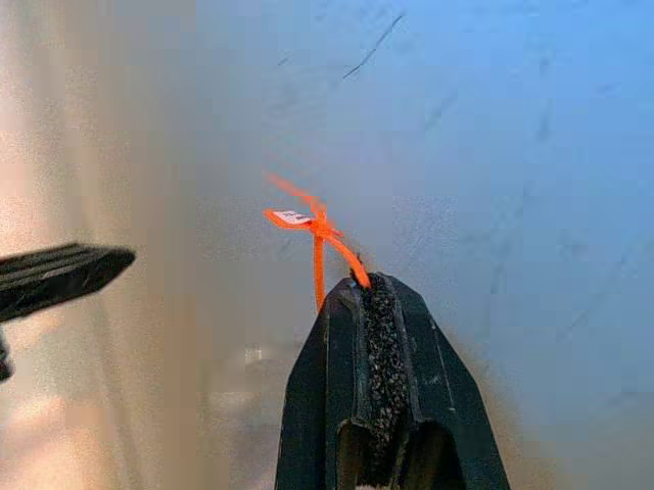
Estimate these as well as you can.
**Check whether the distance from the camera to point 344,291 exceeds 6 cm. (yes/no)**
Yes.

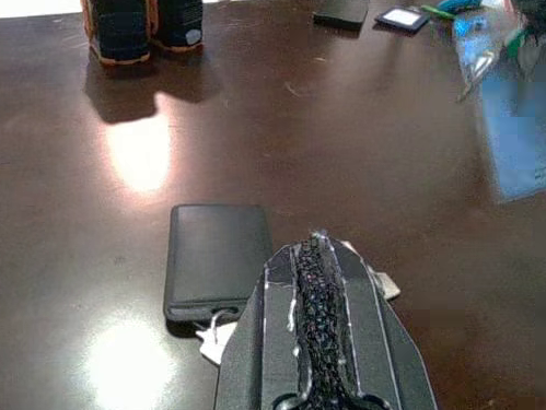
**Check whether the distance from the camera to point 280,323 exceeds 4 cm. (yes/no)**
Yes.

